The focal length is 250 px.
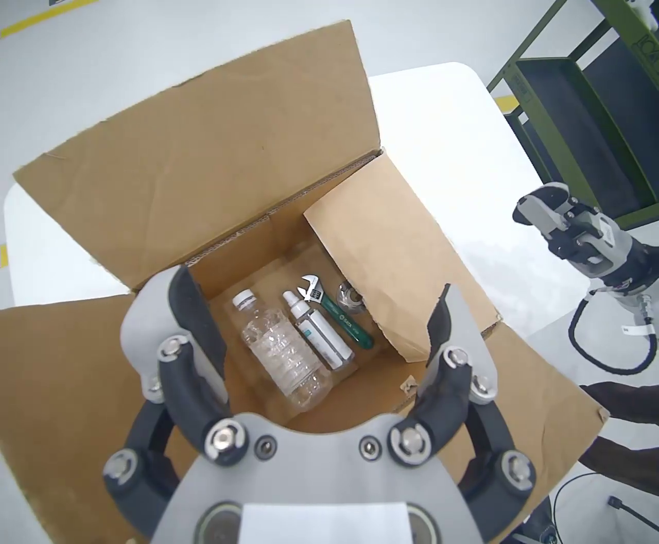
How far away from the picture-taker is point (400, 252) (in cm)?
27.4

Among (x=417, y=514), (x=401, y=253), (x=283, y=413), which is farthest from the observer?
(x=283, y=413)

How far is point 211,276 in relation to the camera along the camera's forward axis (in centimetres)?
29.6

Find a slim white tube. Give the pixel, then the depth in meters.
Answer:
(319, 330), 0.349 meters

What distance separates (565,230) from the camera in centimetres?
24.9

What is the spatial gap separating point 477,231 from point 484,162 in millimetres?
157

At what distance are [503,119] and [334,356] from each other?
62.7cm

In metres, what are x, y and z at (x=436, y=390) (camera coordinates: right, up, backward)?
(0.035, -0.035, -0.073)

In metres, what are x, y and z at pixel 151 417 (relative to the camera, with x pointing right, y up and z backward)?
(-0.052, -0.044, -0.073)

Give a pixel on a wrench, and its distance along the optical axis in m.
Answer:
(341,322), 0.364 m

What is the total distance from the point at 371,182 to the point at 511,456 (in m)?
0.269

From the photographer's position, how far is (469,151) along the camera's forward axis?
489mm

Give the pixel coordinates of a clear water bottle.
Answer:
(284, 355)

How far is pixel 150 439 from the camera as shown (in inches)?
2.73

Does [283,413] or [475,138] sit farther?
[475,138]

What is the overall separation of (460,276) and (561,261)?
1.289 ft

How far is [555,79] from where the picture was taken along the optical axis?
31.85 inches

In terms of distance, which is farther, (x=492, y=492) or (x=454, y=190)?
(x=454, y=190)

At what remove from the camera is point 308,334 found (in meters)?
0.350

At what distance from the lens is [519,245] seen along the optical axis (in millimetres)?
462
